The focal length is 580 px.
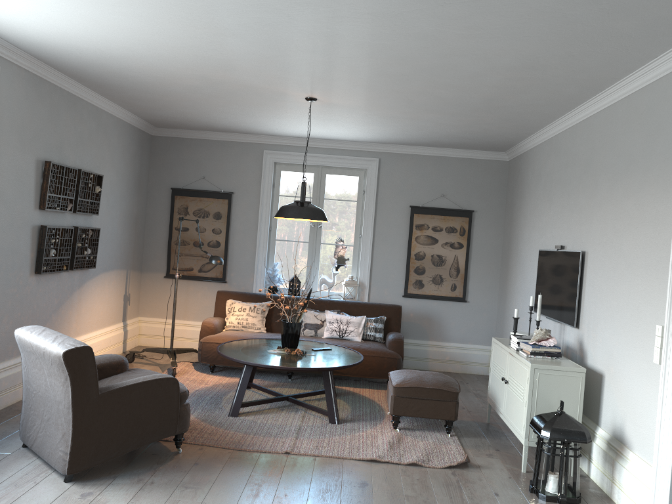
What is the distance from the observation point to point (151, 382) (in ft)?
11.9

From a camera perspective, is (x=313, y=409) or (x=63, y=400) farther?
(x=313, y=409)

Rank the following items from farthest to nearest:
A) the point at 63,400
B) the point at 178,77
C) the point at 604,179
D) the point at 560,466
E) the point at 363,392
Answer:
the point at 363,392
the point at 178,77
the point at 604,179
the point at 560,466
the point at 63,400

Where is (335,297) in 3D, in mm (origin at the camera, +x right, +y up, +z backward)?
(-12, -620, -7302)

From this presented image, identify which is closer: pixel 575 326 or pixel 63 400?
pixel 63 400

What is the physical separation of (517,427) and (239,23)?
10.9ft

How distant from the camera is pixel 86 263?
572 cm

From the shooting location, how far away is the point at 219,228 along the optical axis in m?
7.27

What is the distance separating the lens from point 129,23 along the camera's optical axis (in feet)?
11.8

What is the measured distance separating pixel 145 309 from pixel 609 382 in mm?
5458

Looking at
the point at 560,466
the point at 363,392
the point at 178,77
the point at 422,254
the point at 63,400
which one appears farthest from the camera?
the point at 422,254

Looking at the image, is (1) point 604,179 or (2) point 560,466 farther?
(1) point 604,179

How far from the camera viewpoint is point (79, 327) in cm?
578

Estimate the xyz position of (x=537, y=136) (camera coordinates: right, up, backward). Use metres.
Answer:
(2.04, 1.13, -5.88)

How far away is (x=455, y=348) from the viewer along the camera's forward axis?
719cm

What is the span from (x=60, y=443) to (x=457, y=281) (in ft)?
16.2

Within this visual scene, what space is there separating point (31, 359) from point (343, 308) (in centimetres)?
361

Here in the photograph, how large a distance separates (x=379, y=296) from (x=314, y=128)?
7.23 ft

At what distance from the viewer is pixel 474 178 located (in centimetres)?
718

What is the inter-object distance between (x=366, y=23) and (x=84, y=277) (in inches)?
157

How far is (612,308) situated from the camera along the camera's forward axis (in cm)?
399

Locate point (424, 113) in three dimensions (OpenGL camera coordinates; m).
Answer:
(0.82, 1.24, -5.36)

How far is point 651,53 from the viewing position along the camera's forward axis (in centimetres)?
341
